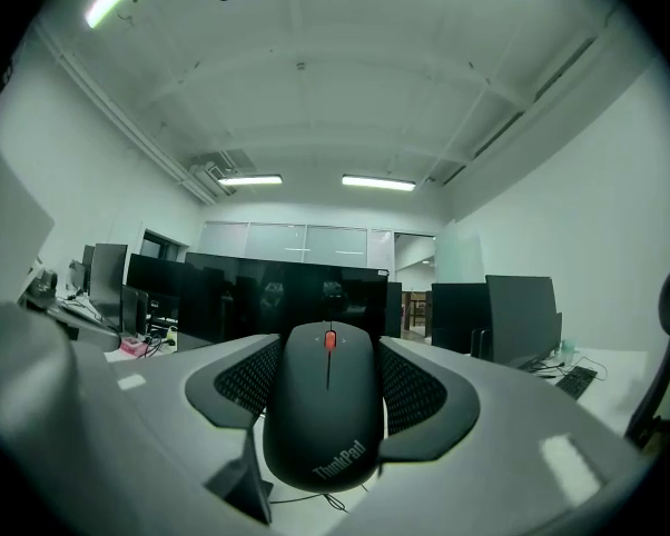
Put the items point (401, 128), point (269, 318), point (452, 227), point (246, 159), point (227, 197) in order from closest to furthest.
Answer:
point (269, 318) < point (401, 128) < point (452, 227) < point (246, 159) < point (227, 197)

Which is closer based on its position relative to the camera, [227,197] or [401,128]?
[401,128]

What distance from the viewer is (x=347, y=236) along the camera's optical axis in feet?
9.947

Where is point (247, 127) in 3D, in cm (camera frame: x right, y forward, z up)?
(-144.3, 204.1, 230.4)

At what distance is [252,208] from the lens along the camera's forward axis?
313.5 cm

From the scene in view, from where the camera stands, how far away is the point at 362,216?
308.0 centimetres

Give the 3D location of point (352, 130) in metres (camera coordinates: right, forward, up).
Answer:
(0.279, 2.154, 2.151)

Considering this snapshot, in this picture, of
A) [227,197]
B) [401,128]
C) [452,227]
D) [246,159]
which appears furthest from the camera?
[227,197]

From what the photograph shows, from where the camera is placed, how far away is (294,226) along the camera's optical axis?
10.123 ft

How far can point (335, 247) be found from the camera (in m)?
3.003

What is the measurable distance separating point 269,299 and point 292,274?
86mm

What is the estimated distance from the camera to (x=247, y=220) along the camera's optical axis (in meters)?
3.095

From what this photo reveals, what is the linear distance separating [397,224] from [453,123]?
6.415 ft

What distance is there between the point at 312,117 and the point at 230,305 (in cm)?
278.1

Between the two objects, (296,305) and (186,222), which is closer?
(296,305)

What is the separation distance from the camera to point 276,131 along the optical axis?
2167 mm

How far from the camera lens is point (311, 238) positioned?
9.970ft

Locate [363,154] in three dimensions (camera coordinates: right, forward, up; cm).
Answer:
(52.3, 264.0, 206.0)

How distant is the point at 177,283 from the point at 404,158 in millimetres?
3580

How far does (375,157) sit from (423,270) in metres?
2.367

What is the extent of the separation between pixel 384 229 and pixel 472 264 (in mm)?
1642

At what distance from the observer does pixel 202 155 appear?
94.54 inches
